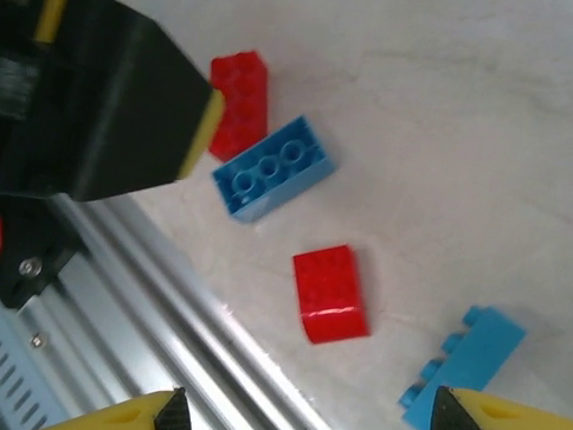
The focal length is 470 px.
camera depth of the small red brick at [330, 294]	9 in
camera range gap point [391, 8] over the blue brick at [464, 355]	4 in
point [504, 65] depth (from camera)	10 in
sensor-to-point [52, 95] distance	5 in
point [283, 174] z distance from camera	10 in
